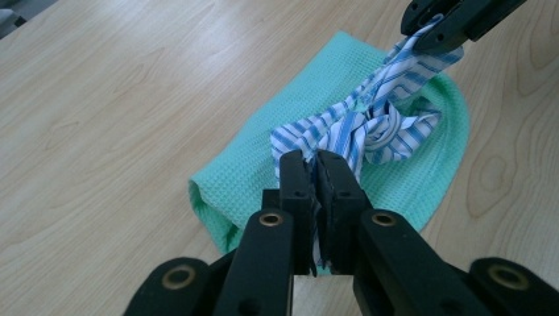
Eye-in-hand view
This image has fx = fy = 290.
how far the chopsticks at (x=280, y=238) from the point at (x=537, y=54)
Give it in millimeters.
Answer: Not in view
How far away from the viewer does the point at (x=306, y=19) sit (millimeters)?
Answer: 255 millimetres
